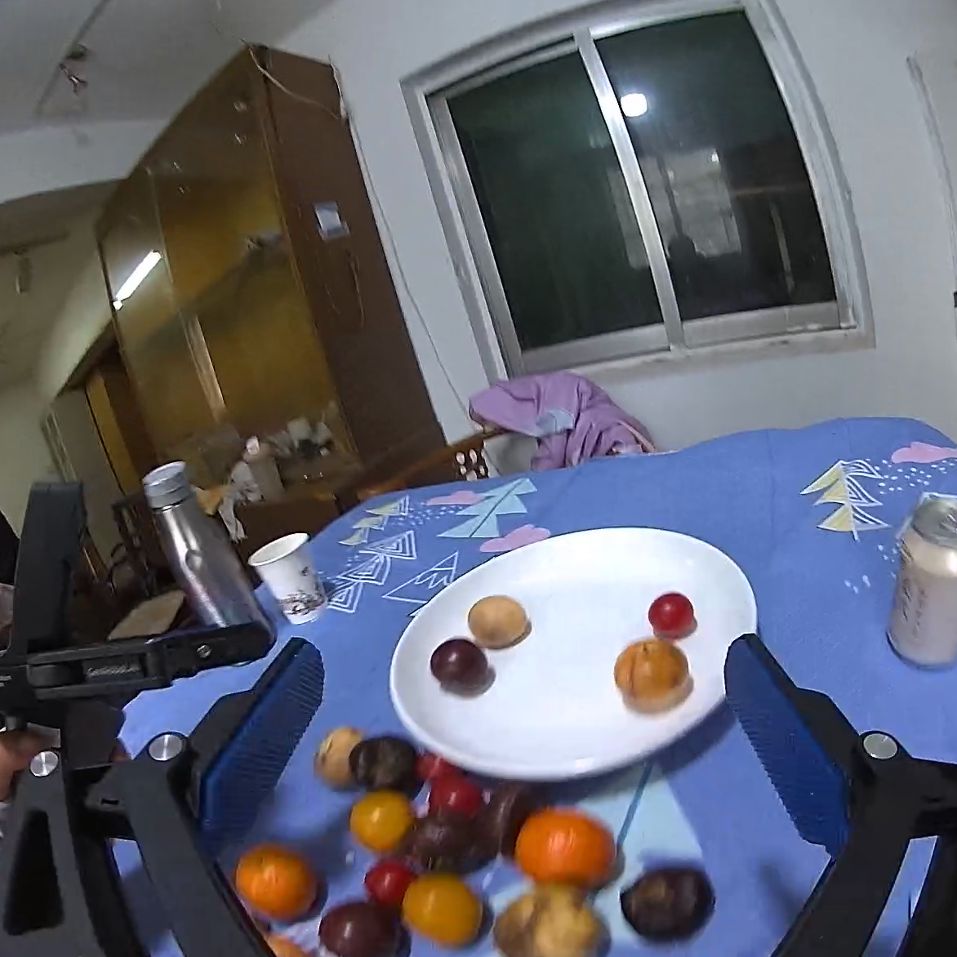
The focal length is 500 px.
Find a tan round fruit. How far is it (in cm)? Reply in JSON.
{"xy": [496, 621], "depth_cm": 37.1}
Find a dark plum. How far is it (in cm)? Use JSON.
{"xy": [460, 665], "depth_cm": 32.5}
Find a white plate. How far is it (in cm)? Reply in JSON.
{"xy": [572, 727], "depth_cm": 28.7}
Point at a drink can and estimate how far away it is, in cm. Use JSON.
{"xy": [936, 589], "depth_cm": 20.8}
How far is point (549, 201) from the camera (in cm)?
139.1
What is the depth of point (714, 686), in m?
0.261
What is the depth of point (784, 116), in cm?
98.1
